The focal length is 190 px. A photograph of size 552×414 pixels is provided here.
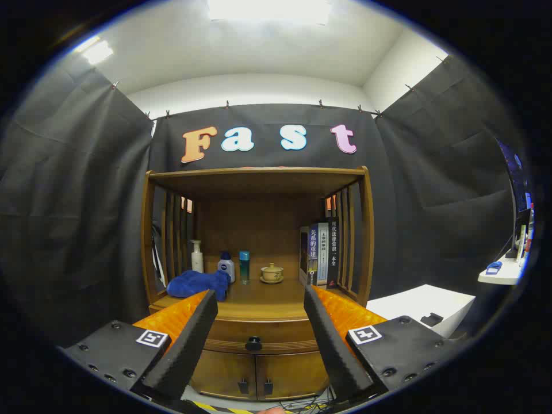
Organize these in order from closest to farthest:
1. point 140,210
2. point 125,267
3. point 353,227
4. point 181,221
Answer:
point 353,227 < point 181,221 < point 125,267 < point 140,210

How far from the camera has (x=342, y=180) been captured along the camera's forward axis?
51.9 centimetres

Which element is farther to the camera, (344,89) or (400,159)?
(344,89)

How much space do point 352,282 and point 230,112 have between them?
5.664 feet

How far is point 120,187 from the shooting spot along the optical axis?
939 mm

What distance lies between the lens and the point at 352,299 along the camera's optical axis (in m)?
0.45

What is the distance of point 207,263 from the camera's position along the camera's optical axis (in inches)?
29.23

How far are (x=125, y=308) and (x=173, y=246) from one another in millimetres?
860

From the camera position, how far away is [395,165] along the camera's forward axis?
4.311ft

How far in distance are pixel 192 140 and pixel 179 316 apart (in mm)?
1643

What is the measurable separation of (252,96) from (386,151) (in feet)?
5.03

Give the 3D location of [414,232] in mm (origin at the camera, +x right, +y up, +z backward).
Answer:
(1031, -194, -1104)

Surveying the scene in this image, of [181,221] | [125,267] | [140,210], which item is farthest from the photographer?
[140,210]

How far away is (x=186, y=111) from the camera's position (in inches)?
60.09

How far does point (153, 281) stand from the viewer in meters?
0.38

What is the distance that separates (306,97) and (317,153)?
1.06m

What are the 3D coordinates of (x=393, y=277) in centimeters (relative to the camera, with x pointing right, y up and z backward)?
(90.2, -59.0, -112.7)

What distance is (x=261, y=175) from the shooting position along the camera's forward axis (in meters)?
0.47

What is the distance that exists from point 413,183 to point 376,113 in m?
0.95

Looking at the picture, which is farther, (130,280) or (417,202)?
(417,202)

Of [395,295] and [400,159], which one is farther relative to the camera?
[400,159]

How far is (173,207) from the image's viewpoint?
1.860ft

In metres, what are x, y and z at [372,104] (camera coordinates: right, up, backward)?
(1.308, 1.552, -1.872)
